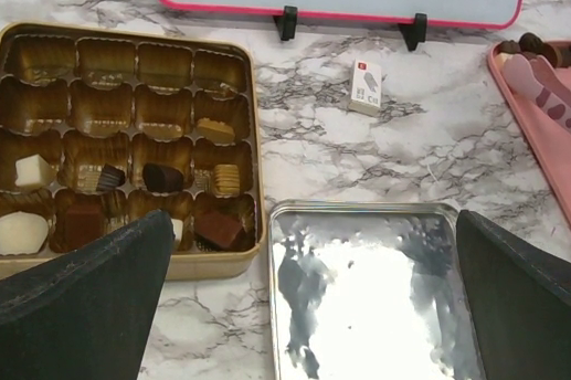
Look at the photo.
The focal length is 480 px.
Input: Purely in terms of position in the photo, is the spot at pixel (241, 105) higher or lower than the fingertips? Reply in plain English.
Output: The spot at pixel (241, 105) is higher in the photo.
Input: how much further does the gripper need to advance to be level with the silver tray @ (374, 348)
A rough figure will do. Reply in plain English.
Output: 5cm forward.
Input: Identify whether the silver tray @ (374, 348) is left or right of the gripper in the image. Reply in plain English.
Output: Right for the silver tray @ (374, 348).
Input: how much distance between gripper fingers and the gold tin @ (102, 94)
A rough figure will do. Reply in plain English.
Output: 27cm.
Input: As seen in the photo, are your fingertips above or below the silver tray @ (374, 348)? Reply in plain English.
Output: The fingertips appear above the silver tray @ (374, 348) in the photo.
